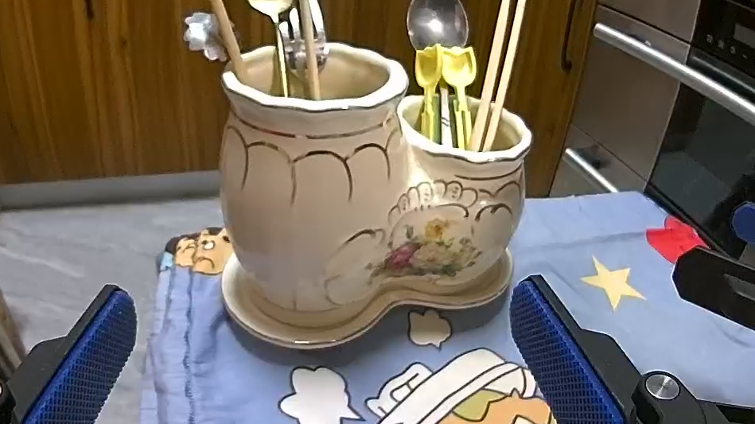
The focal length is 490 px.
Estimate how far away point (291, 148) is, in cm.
20.0
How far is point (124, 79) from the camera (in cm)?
103.2
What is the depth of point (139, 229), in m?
1.123
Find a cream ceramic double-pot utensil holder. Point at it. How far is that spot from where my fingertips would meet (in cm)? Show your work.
Where the fingertips would meet: at (325, 281), depth ≈ 13.1 cm
Cream ceramic double-pot utensil holder: at (353, 218), depth ≈ 21.3 cm
Forward = object depth - fingertip depth = 21.3 - 13.1 = 8.2 cm
Right of the fingertips ≈ 1.2 cm
Down from the fingertips ≈ -0.7 cm
Straight-line distance = √(forward² + right² + down²) = √(8.2² + 1.2² + (-0.7)²) = 8.3 cm
